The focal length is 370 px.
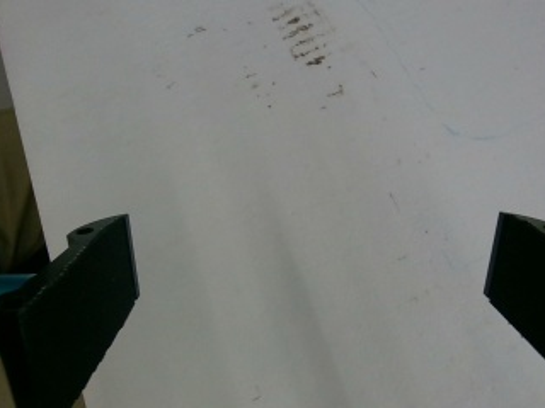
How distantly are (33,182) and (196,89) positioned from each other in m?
0.141

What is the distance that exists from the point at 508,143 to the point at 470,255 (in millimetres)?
93

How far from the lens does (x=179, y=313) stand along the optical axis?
0.239 meters

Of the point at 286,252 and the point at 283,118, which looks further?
the point at 283,118

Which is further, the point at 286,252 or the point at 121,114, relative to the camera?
the point at 121,114

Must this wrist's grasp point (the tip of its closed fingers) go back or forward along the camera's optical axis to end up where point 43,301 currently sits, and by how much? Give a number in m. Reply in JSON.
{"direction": "back", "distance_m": 0.049}

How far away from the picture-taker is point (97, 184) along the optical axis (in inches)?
10.60

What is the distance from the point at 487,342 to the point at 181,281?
19.8 centimetres

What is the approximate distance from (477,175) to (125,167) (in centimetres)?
25.6

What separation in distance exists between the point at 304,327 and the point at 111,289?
6.67 inches

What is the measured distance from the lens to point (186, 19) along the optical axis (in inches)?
12.39

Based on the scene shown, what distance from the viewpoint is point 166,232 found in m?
0.257

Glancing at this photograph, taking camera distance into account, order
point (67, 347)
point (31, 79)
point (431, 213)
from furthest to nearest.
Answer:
1. point (31, 79)
2. point (431, 213)
3. point (67, 347)

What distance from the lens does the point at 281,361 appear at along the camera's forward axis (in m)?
0.229

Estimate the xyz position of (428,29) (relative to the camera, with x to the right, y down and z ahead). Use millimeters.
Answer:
(129, -145, 306)

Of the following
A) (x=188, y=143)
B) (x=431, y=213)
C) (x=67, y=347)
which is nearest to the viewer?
(x=67, y=347)

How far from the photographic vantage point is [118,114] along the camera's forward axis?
0.287m

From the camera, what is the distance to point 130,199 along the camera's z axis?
10.42 inches

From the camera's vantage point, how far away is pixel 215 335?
234mm

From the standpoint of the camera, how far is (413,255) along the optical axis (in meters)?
0.248

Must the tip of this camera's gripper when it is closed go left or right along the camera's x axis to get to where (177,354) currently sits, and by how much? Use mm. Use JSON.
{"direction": "left", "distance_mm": 67}

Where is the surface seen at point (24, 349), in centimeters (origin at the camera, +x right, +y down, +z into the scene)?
(-4.0, 2.3, 5.9)

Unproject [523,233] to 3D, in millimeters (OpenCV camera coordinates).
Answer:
(58, 7, 85)

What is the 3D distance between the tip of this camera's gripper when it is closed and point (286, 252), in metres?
0.140

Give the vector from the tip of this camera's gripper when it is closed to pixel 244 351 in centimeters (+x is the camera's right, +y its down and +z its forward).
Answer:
(-2.6, 8.6, 11.9)

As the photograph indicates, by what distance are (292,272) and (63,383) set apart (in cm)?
18.6

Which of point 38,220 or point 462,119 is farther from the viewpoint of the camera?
point 38,220
